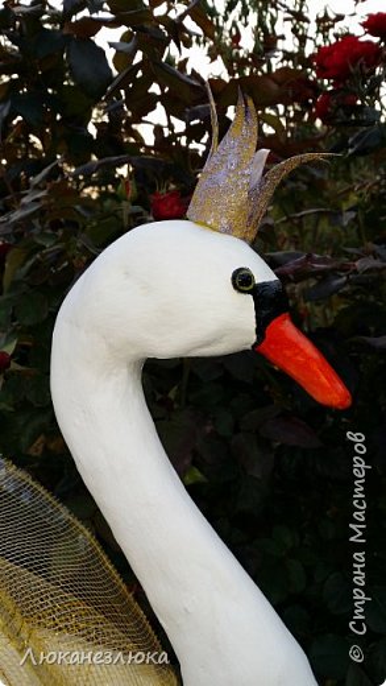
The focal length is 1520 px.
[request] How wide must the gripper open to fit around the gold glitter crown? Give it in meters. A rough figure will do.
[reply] 0.1 metres
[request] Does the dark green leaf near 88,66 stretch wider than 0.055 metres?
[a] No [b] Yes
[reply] [a] No
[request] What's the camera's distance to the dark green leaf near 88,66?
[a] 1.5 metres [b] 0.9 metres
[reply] [a] 1.5 metres
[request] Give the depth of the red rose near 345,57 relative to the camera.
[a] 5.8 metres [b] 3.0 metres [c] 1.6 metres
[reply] [c] 1.6 metres
